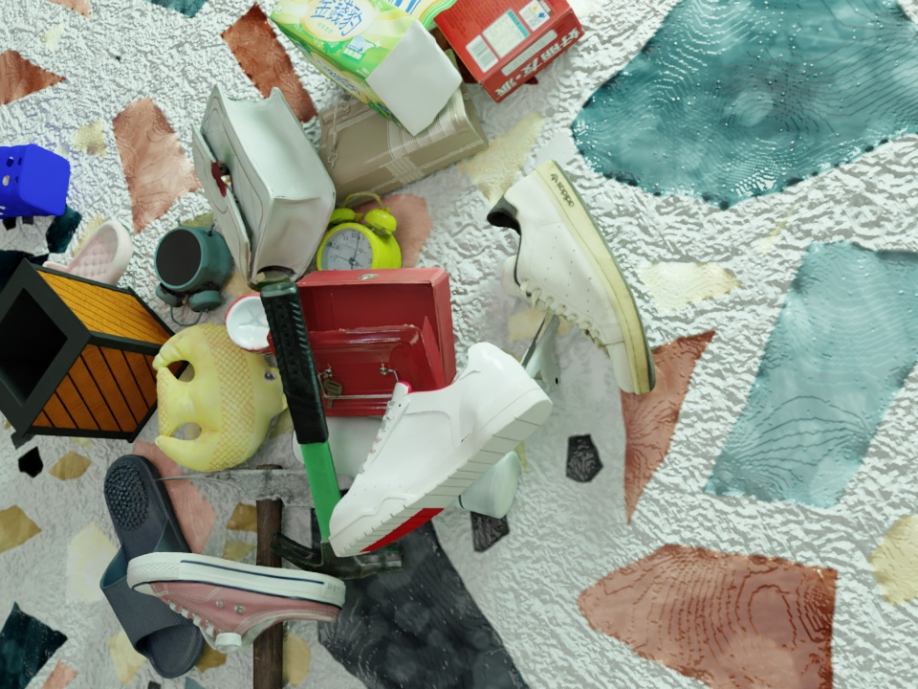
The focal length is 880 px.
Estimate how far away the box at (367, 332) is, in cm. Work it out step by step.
Edge pixels: (308, 339), (454, 339)
True span parallel to the image plane ~ 14.6 cm
Apparent span = 454 - 308 = 146 px
Distance from the camera = focal length * true span / apparent span = 880 * 14.6 / 146 = 88.0 cm
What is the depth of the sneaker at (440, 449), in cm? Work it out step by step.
Edge pixels: (329, 542), (527, 372)
True span parallel to the image plane ~ 23.6 cm
Apparent span = sqrt((527 - 329)**2 + (542 - 372)**2) = 261 px
Distance from the camera = focal length * true span / apparent span = 880 * 23.6 / 261 = 79.6 cm
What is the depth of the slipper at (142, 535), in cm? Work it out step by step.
Edge pixels: (129, 454), (164, 678)
True span parallel to the image plane ~ 25.8 cm
Apparent span = sqrt((164 - 129)**2 + (678 - 454)**2) = 227 px
Distance from the camera = focal length * true span / apparent span = 880 * 25.8 / 227 = 100.0 cm
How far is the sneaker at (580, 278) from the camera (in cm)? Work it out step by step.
Edge pixels: (521, 177), (640, 393)
True span parallel to the image plane ~ 22.9 cm
Apparent span = sqrt((640 - 521)**2 + (393 - 177)**2) = 247 px
Distance from the camera = focal length * true span / apparent span = 880 * 22.9 / 247 = 81.6 cm
